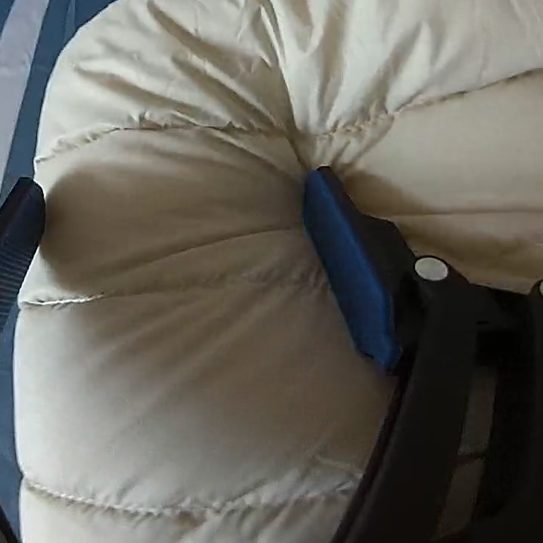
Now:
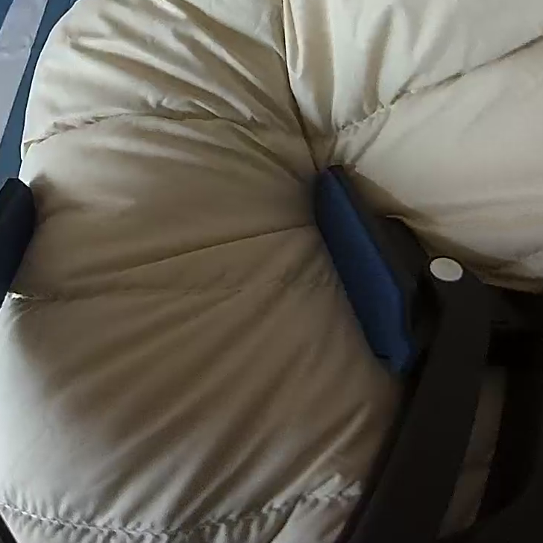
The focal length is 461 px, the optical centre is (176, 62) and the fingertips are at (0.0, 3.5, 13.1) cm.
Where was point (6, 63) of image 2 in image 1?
[6, 79]
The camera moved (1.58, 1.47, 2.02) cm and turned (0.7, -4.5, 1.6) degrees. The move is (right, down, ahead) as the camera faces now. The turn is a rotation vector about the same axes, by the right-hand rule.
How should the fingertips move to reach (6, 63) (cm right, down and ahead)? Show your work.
In image 1: (6, 79)
Lens distortion: small
Corrected for the turn = (6, 79) rotated by (-0.7, 4.5, -1.6) degrees = (47, 88)
Disparity in x = 47 - 6 = 41 px
Pixels from centre = 47 - 176 = -129 px
Depth = (focal length * move right - pixels from centre * move ahead) / disparity = (461 * 1.58 - (-129) * 2.02) / 41 = (728.38 - (-260.58)) / 41 = 988.96 / 41 = 24.1 cm
Right of the camera ≈ -9.4 cm
Down from the camera ≈ 0.1 cm
Offset = (right, down, depth) - fingertips = (-9.4, 0.1, 24.1) - (0.0, 3.5, 13.1) = (-9.4, -3.4, 11.0) cm
Would closing now pinch that exact spot? no
